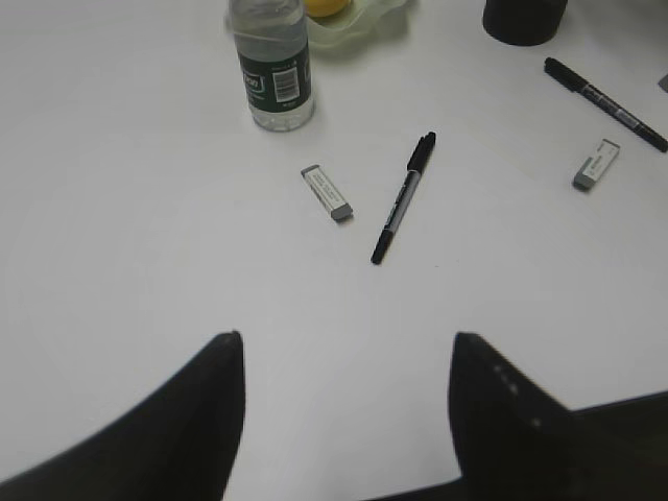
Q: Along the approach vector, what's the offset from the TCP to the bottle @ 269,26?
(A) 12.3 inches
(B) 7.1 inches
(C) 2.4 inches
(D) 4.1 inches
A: A
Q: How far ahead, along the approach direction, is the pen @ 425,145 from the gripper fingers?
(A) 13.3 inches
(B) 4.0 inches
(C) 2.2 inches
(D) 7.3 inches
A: A
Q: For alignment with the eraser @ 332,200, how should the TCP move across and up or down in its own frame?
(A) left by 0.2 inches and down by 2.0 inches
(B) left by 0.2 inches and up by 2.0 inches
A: A
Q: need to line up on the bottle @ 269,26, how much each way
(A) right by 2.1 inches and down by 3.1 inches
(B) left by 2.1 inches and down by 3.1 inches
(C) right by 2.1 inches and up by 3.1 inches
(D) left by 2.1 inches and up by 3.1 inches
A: D
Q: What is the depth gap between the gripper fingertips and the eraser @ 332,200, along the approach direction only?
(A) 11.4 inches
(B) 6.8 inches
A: A
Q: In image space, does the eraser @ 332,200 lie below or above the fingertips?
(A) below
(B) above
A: B
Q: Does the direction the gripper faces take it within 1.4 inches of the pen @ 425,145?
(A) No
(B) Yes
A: A
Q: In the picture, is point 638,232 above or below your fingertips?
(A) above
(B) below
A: A
